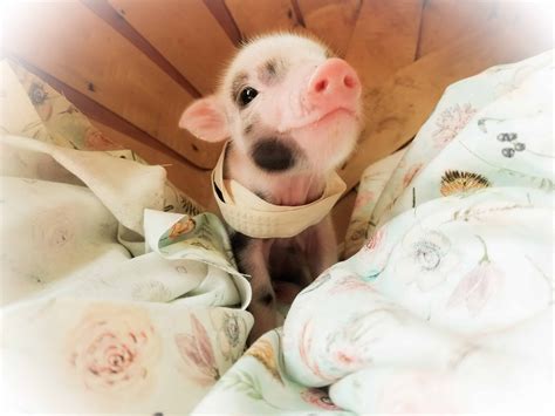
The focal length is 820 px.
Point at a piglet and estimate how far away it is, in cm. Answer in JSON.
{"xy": [282, 151], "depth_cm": 54.1}
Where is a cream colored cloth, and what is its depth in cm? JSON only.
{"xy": [266, 212], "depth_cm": 56.4}
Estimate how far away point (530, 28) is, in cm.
63.5
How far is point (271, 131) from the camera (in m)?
0.54
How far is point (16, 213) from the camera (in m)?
0.49
